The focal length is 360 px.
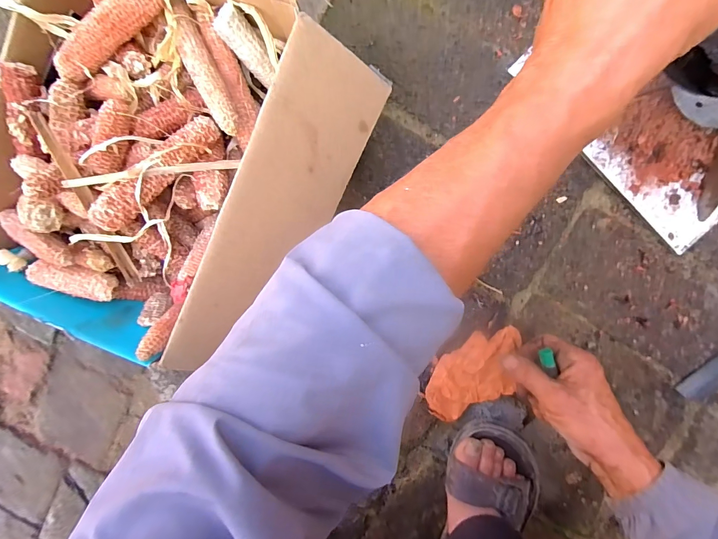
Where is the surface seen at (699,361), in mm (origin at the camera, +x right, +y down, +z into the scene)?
(428, 115, 451)

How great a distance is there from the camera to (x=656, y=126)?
404 mm

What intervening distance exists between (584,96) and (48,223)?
40.8 centimetres

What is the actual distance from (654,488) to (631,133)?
358 millimetres

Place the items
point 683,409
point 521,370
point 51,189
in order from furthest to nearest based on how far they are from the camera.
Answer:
point 683,409 → point 521,370 → point 51,189

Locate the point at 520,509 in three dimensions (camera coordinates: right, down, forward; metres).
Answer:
(0.195, 0.289, 0.432)

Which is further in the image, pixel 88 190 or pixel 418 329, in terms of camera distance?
pixel 88 190

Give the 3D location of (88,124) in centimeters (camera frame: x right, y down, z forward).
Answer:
(-24.8, -13.3, 33.0)

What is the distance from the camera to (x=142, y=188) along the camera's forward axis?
0.321 m

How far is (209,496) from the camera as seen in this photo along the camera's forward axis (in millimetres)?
115

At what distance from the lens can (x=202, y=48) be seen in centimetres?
34.6

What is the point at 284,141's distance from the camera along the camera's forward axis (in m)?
0.322

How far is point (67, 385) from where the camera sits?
20.07 inches

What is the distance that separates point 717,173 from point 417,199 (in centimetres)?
44.1

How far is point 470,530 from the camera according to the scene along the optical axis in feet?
1.386

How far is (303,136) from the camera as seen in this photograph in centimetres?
33.2

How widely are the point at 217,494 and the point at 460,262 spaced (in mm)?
121

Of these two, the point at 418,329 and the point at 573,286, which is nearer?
the point at 418,329

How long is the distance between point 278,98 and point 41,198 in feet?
0.714

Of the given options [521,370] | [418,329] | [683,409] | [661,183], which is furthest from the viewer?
[683,409]

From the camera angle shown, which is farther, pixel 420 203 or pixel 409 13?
pixel 409 13

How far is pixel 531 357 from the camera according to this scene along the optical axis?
380 mm

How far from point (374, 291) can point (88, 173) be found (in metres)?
0.321
